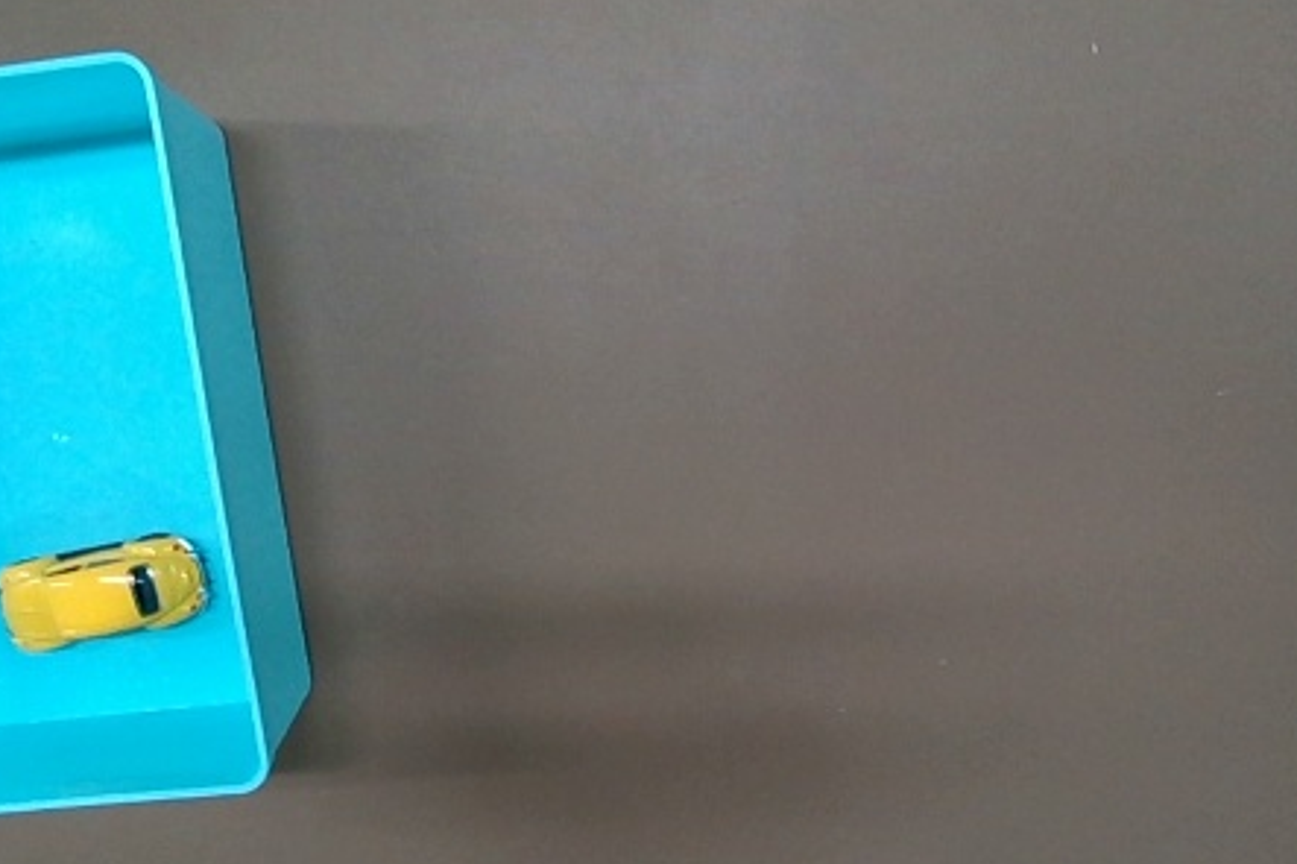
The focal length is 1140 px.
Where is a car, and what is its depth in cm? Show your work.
Pixel: (144, 584)
Edges: (3, 612), (204, 572)
Size in the image = √((204 - 3)² + (612 - 572)²) = 205 px
Actual size ≈ 9.6 cm
Depth = focal length · actual size / size in the image = 1140 · 9.6 / 205 = 53.4 cm
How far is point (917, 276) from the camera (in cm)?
55.7
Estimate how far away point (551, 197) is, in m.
0.556
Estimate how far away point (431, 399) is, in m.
0.576
